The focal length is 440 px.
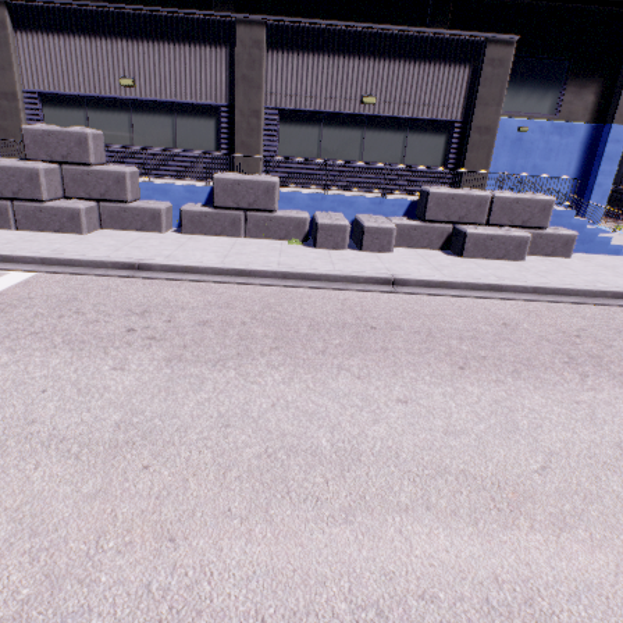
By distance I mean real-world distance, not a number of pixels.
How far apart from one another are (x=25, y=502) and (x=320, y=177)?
46.8ft

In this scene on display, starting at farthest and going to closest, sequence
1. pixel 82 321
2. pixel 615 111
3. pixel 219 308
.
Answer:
pixel 615 111
pixel 219 308
pixel 82 321

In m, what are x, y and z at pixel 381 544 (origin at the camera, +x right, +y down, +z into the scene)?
(0.56, 1.88, 3.52)

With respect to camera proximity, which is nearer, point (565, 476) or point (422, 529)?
point (422, 529)

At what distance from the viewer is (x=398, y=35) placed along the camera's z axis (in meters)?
14.8

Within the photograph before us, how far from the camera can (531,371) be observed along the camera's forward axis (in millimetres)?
6851

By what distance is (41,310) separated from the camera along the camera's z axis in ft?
25.3

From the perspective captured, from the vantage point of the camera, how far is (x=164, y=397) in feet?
17.6

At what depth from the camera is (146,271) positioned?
10279 mm

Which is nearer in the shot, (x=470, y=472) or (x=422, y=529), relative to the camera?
(x=422, y=529)

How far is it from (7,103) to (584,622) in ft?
62.2

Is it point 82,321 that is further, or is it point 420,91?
point 420,91

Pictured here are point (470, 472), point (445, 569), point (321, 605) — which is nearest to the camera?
point (321, 605)

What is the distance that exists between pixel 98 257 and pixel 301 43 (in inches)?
385

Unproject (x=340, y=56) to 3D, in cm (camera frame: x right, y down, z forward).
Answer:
(90, -828, 1488)

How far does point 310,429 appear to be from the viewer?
4.96 metres

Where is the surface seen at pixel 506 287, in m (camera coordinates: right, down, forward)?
(4.65, -0.55, 10.80)

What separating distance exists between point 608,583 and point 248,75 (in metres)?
15.6

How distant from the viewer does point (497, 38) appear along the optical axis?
1472cm

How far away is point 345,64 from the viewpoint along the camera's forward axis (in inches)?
589

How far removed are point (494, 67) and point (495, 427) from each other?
13943 mm

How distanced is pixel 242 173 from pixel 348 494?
1237 centimetres

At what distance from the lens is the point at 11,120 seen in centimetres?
1487
